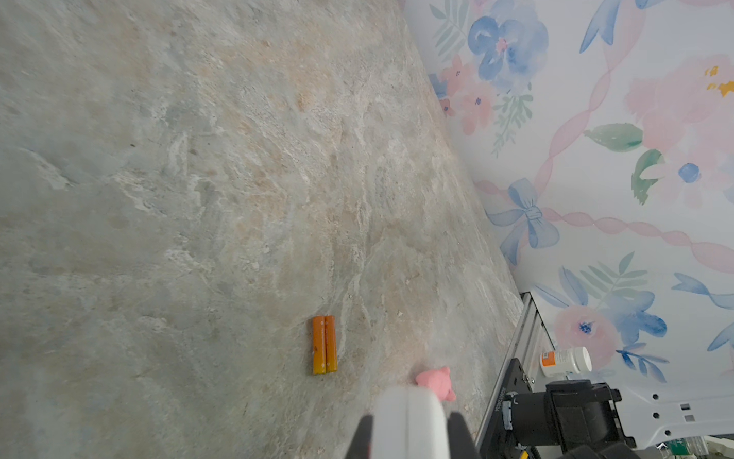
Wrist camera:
The front-to-back separation from the point at <542, 423> back to the point at <534, 348> is 21.5 cm.
The front-to-back separation from the marbled stone-look table located at <136, 159> back to the point at <590, 44> is 30.2 cm.
The front-to-back separation from the point at <17, 385> back to the point at <139, 336> is 3.7 cm.
The front-to-back separation from the point at <241, 313> back to the point at <429, 26> is 43.6 cm.
The marbled stone-look table located at <136, 159> lies at a distance from the point at <241, 313> of about 11.5 cm.
A string stretched from the point at <17, 385> to the point at <534, 348> would measure 68.4 cm.
The vector from the point at <542, 423> to the point at <429, 26> has a length of 68.3 cm.
The vector from the point at <139, 336> to the point at <590, 44> has a length of 69.8 cm.
